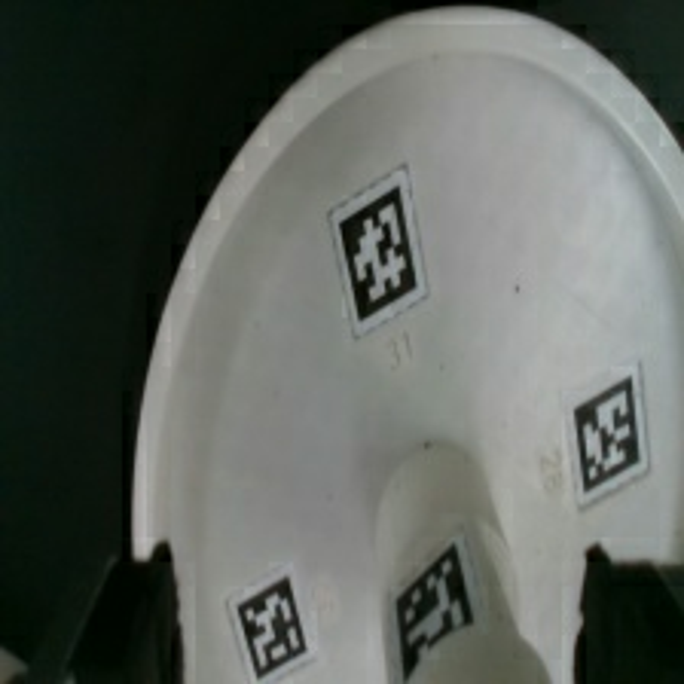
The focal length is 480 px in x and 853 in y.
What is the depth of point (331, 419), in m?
0.17
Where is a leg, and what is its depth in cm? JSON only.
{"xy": [459, 566], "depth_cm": 13.5}
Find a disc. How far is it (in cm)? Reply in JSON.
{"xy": [337, 367], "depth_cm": 16.3}
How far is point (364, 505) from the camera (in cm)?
17.3
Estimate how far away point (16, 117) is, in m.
0.14
